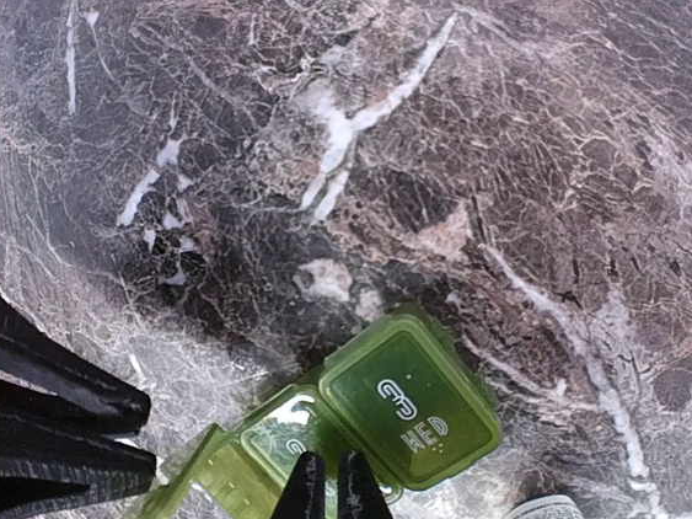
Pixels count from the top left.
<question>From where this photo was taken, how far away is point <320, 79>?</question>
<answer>11.3 cm</answer>
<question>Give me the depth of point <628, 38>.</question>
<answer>8.9 cm</answer>
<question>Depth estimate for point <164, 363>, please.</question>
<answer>13.7 cm</answer>
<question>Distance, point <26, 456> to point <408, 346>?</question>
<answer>8.4 cm</answer>
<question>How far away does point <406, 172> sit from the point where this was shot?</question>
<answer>11.0 cm</answer>
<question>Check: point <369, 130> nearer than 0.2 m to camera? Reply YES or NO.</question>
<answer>YES</answer>
